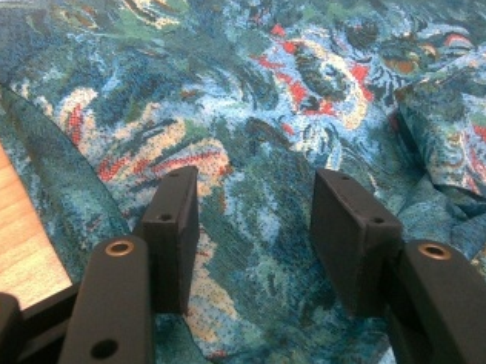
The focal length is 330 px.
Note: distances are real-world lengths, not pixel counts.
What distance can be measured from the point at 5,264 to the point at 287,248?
0.266ft

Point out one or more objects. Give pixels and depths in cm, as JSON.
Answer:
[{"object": "fabric", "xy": [261, 112], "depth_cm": 12.0}]

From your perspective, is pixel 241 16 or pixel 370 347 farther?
pixel 241 16

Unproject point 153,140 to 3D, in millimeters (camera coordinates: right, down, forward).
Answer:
(-27, -13, 100)

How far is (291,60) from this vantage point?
0.159m

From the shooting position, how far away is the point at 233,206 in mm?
94

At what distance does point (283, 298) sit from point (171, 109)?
66mm

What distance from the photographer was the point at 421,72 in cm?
17.0

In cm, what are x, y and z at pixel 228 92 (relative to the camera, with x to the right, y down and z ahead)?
(-0.6, -3.3, 12.4)

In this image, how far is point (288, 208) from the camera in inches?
3.81

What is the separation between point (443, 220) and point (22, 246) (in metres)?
0.124

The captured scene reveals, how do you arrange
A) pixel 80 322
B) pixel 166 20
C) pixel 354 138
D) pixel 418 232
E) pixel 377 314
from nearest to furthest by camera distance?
1. pixel 80 322
2. pixel 377 314
3. pixel 418 232
4. pixel 354 138
5. pixel 166 20

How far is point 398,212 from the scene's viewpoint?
106mm

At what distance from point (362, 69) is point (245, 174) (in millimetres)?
102

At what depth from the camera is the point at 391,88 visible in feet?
0.526

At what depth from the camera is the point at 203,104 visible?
0.367 ft

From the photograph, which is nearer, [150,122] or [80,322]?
[80,322]

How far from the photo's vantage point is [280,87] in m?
0.142
